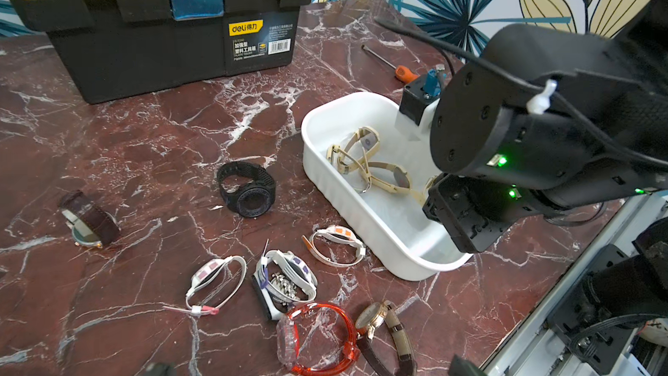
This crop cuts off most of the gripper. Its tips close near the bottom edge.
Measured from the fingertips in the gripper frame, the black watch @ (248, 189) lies 7.0 centimetres to the left, 3.4 centimetres down and 22.9 centimetres forward.
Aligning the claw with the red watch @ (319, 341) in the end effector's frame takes 0.8 centimetres to the right and 15.1 centimetres down.
